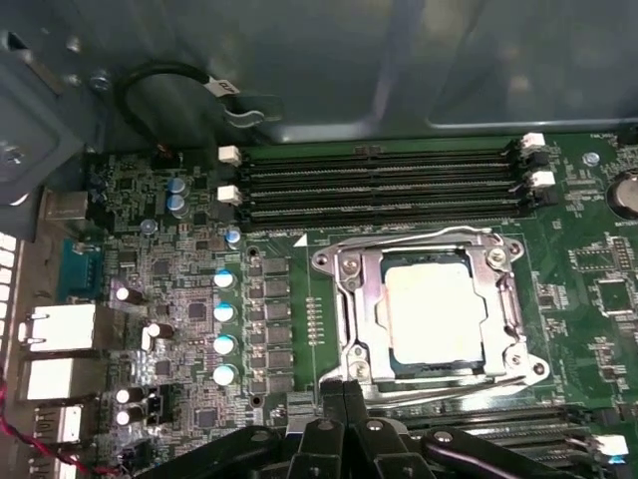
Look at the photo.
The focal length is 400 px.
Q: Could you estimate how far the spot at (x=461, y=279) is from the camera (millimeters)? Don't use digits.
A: One hundred seventy-nine millimetres
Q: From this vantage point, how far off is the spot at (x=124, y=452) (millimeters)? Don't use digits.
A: One hundred forty-nine millimetres
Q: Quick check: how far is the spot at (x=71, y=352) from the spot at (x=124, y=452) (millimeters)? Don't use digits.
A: Forty-three millimetres
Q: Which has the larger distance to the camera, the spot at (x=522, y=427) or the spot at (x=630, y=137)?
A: The spot at (x=630, y=137)
